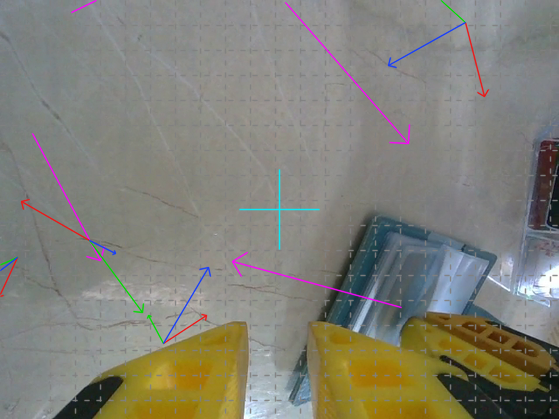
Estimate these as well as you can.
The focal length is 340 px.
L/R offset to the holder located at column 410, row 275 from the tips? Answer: right: 7.1 centimetres
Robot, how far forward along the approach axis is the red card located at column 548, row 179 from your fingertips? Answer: 16.9 centimetres
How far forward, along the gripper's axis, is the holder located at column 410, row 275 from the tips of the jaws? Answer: 7.7 centimetres
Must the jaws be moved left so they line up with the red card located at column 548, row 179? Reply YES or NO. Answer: NO
